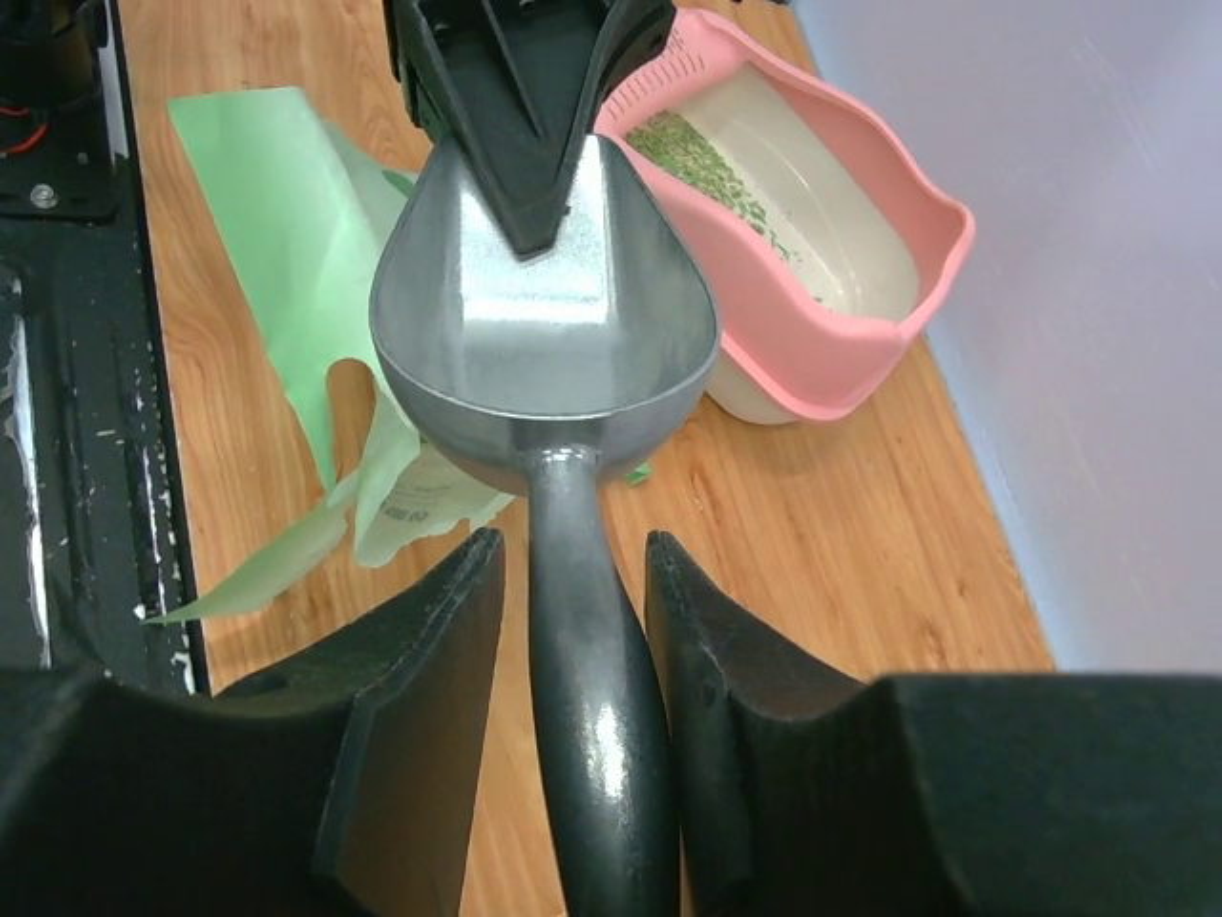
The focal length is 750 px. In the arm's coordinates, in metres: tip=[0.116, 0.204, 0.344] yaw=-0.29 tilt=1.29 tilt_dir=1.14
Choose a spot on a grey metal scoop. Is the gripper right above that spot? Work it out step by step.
Grey metal scoop: pixel (548, 367)
Going straight down, the gripper lands at: (573, 551)
Error right in the picture ≈ 0.005 m (as if seen from straight overhead; perspective puts the point's pixel left of the landing spot)
Error up in the picture ≈ 0.057 m
Picture right, in the arm's axes = (cos(yaw), sin(yaw)) = (cos(-0.29), sin(-0.29)) = (0.958, -0.286)
Picture up, in the arm's axes = (-sin(yaw), cos(yaw)) = (0.286, 0.958)
Move = error right × picture right + error up × picture up = 0.005 × (0.958, -0.286) + 0.057 × (0.286, 0.958) = (0.021, 0.053) m
Target = tip + move = (0.116, 0.204) + (0.021, 0.053) = (0.137, 0.257) m
Length of the move = √(0.021² + 0.053²) = 0.057 m
Lined up (within 0.02 m)? 0.057 ≥ 0.02, so no
